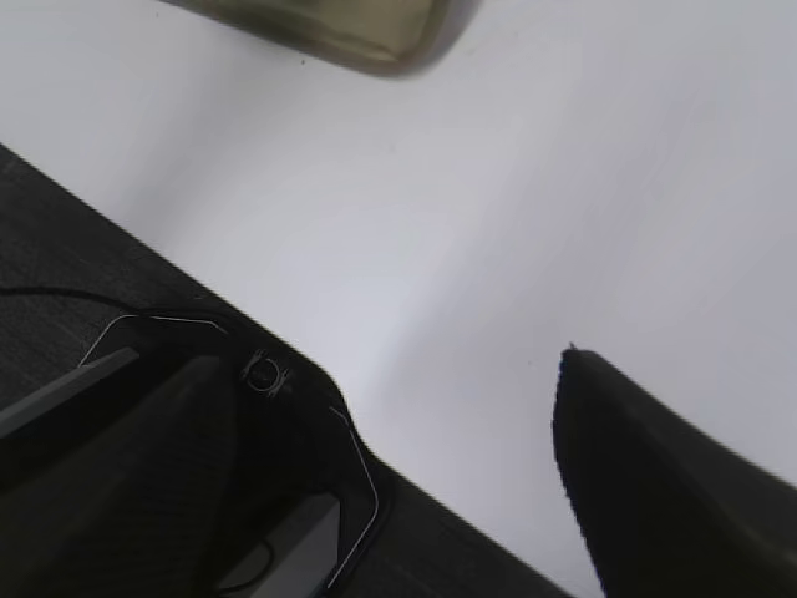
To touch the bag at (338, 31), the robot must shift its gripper 3 cm to the left, 5 cm up and 32 cm forward.
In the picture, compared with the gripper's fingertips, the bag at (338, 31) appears higher.
